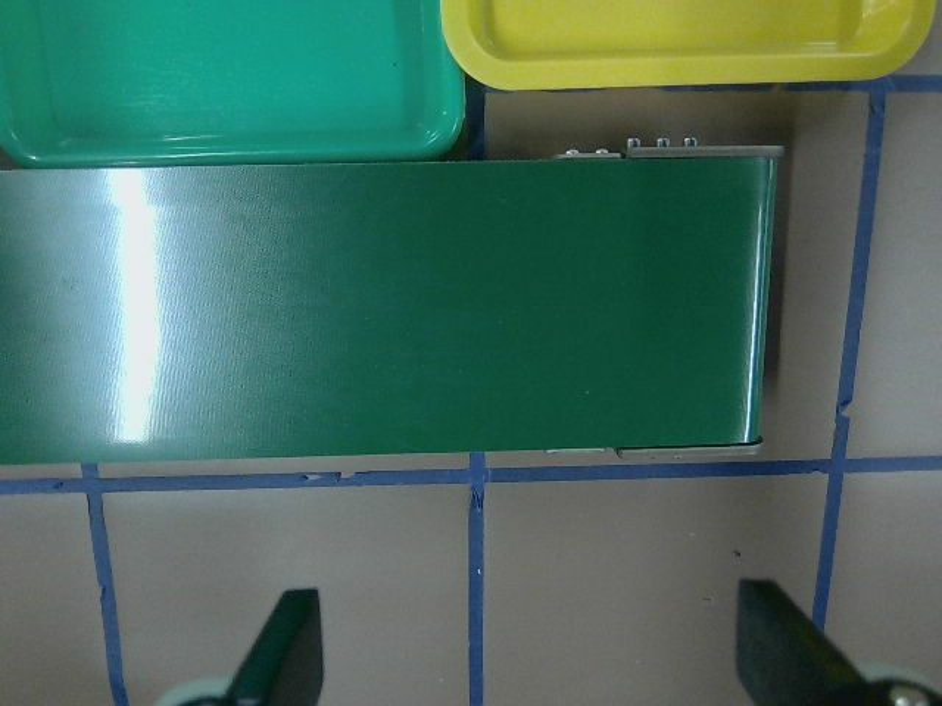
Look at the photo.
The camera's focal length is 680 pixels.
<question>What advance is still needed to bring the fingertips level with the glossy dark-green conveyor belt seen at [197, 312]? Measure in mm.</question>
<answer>191 millimetres.</answer>
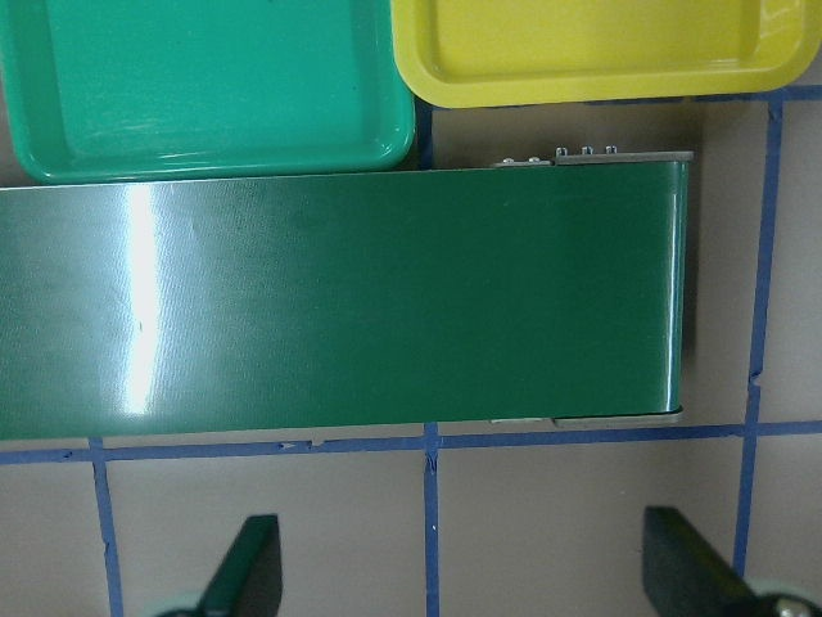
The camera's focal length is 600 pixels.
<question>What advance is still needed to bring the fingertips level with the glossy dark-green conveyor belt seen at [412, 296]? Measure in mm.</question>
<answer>194 millimetres.</answer>
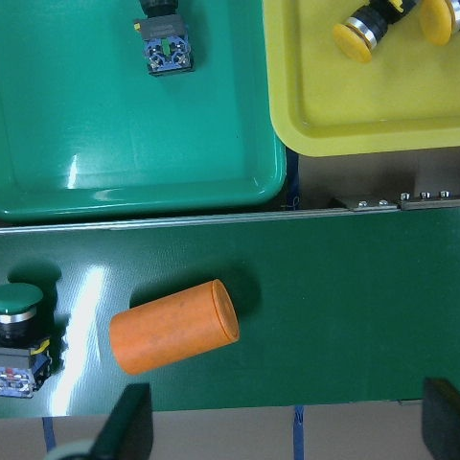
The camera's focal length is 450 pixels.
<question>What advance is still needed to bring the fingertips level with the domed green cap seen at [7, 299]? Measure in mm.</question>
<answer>157 millimetres.</answer>
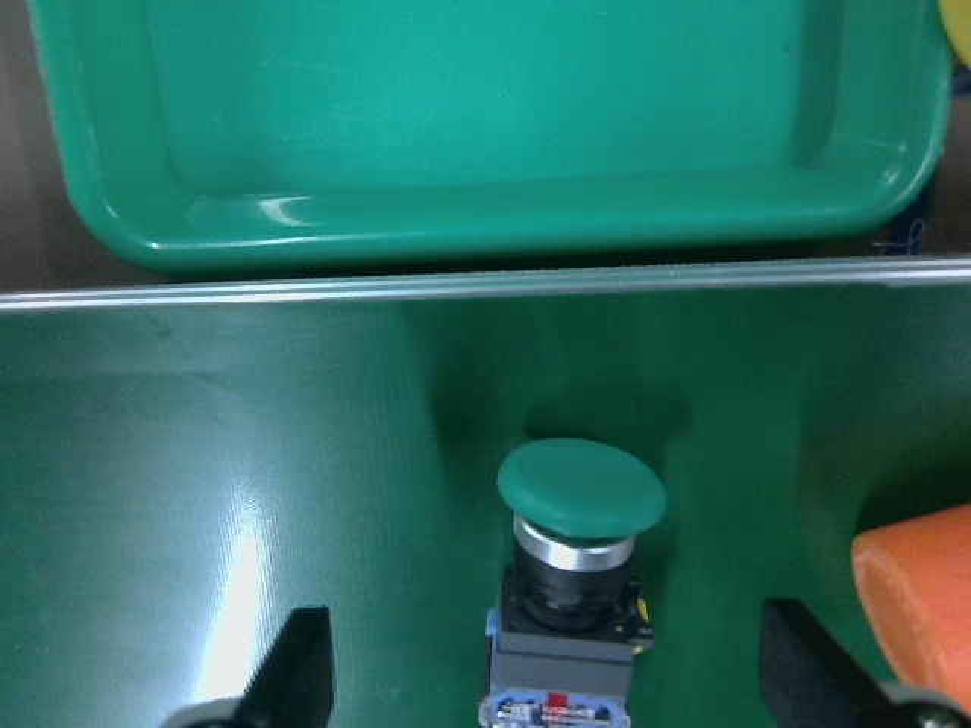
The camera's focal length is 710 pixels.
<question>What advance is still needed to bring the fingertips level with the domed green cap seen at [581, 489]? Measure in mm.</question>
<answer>6 millimetres.</answer>
